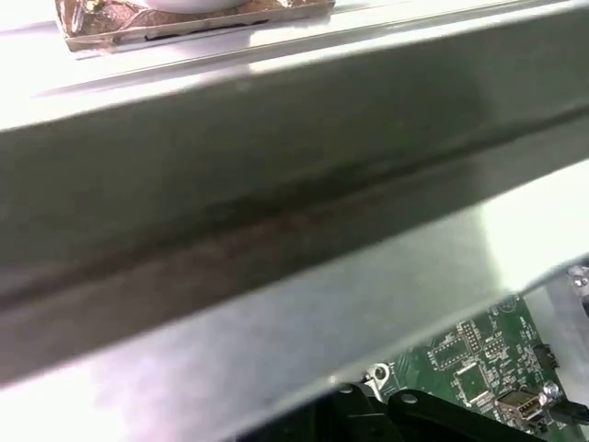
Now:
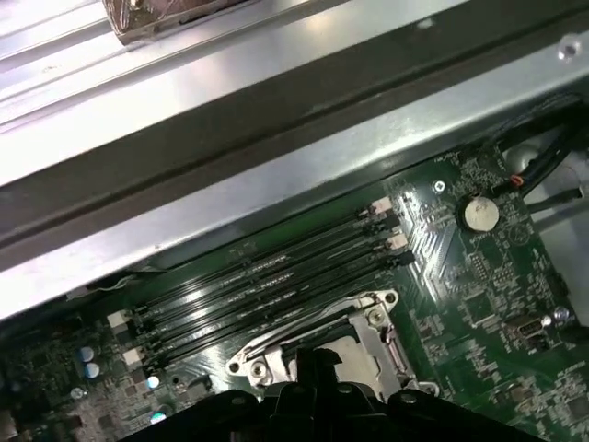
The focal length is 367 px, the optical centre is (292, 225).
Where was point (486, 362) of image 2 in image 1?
out of view
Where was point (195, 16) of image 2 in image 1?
[165, 34]
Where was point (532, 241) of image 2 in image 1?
[518, 308]
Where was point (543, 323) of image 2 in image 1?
[541, 402]
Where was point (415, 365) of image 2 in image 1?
out of view
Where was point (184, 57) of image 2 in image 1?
[147, 76]
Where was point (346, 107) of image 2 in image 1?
moved
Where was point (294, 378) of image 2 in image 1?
out of view
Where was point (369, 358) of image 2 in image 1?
out of view
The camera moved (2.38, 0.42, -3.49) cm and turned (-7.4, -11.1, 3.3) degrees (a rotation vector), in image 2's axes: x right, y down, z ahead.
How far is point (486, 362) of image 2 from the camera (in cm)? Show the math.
In image 1: out of view, so can't triangulate
Depth by eye ≈ 20.4 cm
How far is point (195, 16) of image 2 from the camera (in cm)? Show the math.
In image 1: (165, 34)
Lens distortion: small
Corrected for the turn = (165, 34) rotated by (7.4, 11.1, -3.3) degrees = (222, -13)
Parallax in y = -13 - 16 = -29 px
Pixels from centre = -13 - 225 = -238 px
Depth = (focal length * move down - pixels from centre * move ahead) / parallax = (367 * 0.42 - (-238) * (-3.49)) / (-29) = (154.14 - 830.62) / (-29) = -676.48 / (-29) = 23.3 cm
